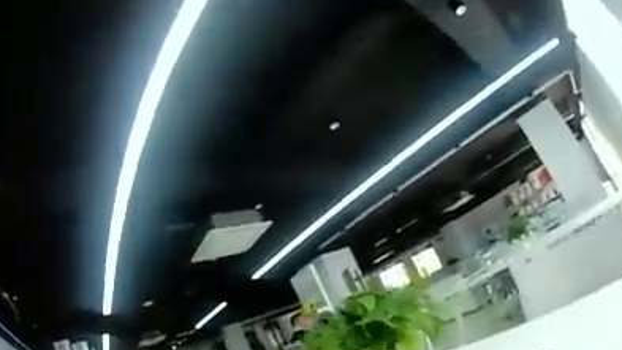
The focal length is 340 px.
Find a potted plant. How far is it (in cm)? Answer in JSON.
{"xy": [379, 322], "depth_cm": 74.6}
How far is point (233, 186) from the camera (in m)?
3.364
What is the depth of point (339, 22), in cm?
211.2
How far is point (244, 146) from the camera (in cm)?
289.8
